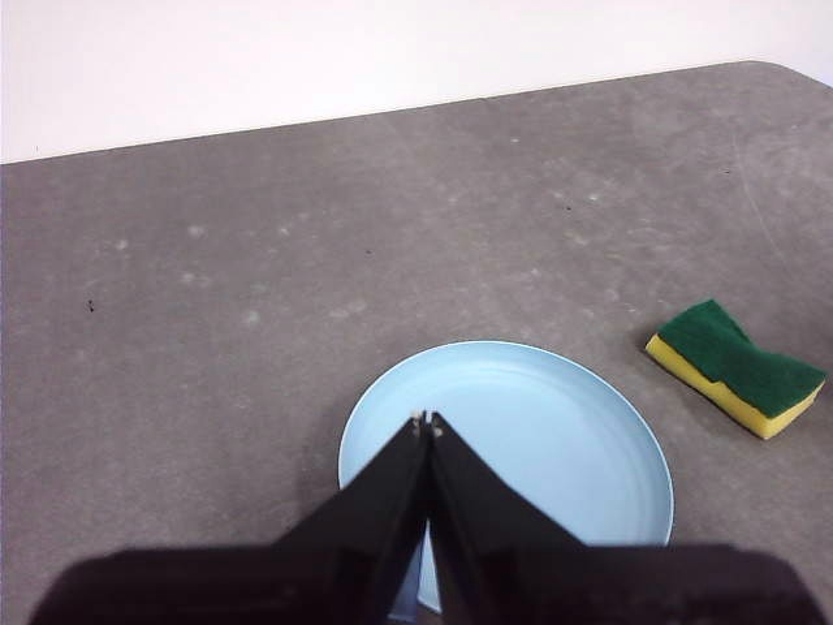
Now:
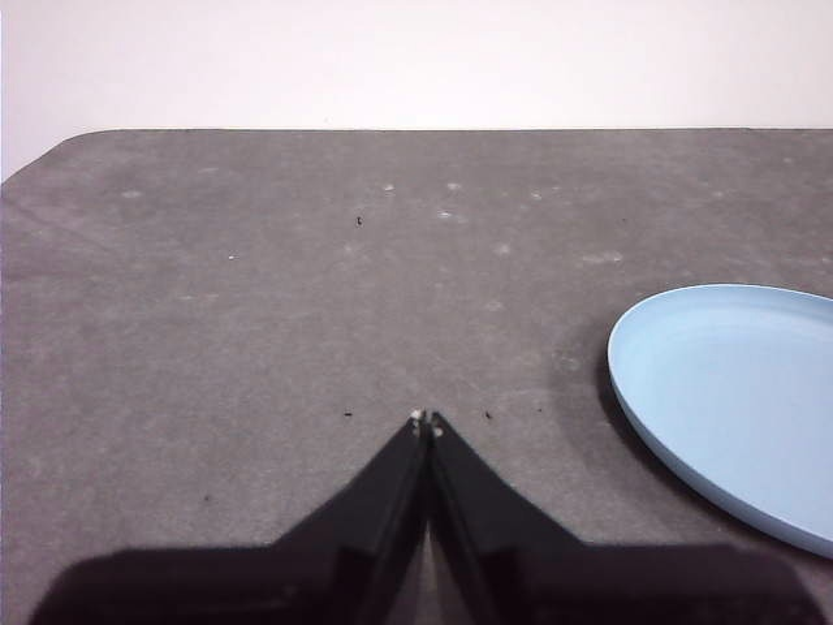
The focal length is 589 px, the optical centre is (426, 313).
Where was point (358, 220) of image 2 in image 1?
[90, 306]
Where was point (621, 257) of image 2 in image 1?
[364, 305]
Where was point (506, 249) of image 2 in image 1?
[255, 317]
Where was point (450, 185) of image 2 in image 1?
[192, 230]
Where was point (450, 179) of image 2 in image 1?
[192, 219]
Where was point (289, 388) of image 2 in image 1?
[36, 574]
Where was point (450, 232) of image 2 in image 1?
[196, 303]
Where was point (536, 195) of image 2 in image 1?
[284, 230]
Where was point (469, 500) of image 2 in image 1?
on the gripper
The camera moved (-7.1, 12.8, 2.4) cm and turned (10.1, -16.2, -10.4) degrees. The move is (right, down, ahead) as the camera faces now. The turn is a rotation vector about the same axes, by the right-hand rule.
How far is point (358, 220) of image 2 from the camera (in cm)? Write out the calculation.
In image 1: (90, 306)
Lens distortion: small
With the camera's turn undone = (90, 306) rotated by (-10.1, 16.2, 10.4) degrees = (280, 365)
Disparity in y = 365 − 220 = 145 px
Pixels from centre = 365 − 313 = 52 px
Depth = (focal length × move down − pixels from centre × move ahead) ÷ disparity = (589 × 12.8 − 52 × 2.4) ÷ 145 = (7539.2 − 124.8) ÷ 145 = 7414.4 ÷ 145 = 51.1 cm
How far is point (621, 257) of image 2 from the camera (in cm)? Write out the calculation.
In image 1: (364, 305)
Lens distortion: small
With the camera's turn undone = (364, 305) rotated by (-10.1, 16.2, 10.4) degrees = (525, 414)
Disparity in y = 414 − 257 = 157 px
Pixels from centre = 414 − 313 = 101 px
Depth = (focal length × move down − pixels from centre × move ahead) ÷ disparity = (589 × 12.8 − 101 × 2.4) ÷ 157 = (7539.2 − 242.4) ÷ 157 = 7296.8 ÷ 157 = 46.5 cm
